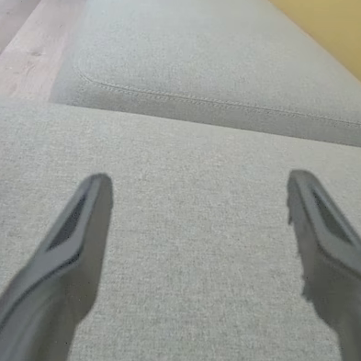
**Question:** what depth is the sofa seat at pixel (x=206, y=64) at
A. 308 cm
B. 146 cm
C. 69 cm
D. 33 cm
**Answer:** C

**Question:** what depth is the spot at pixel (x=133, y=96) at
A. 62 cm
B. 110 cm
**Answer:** A

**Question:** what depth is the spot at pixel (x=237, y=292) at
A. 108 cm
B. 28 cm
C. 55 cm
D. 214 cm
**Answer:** B

